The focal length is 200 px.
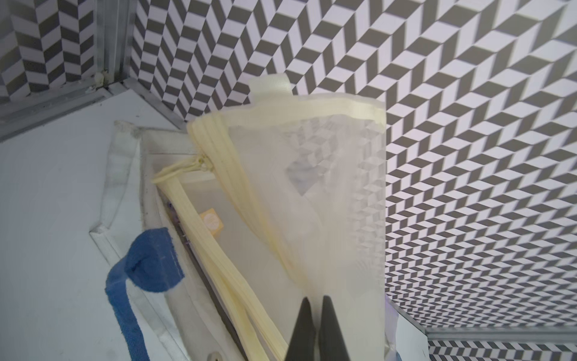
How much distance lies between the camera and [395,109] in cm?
31.1

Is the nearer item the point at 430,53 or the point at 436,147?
the point at 430,53

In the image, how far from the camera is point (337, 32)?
26.9cm

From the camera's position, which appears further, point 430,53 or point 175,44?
point 175,44

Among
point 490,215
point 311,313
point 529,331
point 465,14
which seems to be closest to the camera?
point 311,313

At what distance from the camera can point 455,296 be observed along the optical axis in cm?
56.2

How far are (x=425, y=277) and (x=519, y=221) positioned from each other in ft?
0.83

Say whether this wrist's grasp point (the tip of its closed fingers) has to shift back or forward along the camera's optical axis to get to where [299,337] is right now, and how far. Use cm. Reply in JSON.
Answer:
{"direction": "back", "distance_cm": 3.0}

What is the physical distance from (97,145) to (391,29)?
1.533 ft

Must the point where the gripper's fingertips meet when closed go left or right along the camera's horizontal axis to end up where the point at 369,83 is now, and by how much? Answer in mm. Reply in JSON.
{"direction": "right", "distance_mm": 105}

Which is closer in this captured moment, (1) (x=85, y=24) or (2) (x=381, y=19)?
(2) (x=381, y=19)

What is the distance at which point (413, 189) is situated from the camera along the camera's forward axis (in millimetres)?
389

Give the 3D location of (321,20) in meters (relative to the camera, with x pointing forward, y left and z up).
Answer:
(0.265, -0.032, 0.206)

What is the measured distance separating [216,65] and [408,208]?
0.44 m

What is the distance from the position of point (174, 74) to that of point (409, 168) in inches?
18.11

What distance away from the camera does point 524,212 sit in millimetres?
354

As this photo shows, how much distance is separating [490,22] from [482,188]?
237 mm

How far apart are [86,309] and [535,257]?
0.77 m

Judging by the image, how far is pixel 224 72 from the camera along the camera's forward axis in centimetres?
34.4

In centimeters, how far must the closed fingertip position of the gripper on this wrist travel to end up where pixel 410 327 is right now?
85.1

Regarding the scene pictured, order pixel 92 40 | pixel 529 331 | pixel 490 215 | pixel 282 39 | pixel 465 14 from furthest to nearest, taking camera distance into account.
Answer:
1. pixel 529 331
2. pixel 490 215
3. pixel 92 40
4. pixel 282 39
5. pixel 465 14

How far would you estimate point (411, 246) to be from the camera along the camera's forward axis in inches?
19.04

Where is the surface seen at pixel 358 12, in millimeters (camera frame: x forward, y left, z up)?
(251, -76, 203)

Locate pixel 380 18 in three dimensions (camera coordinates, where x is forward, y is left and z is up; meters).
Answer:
(0.249, -0.103, 0.194)

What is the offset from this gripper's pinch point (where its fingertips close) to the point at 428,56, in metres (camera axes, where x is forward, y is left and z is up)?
(0.164, -0.167, 0.208)

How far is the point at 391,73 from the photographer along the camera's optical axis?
0.28m

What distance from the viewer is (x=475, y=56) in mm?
246
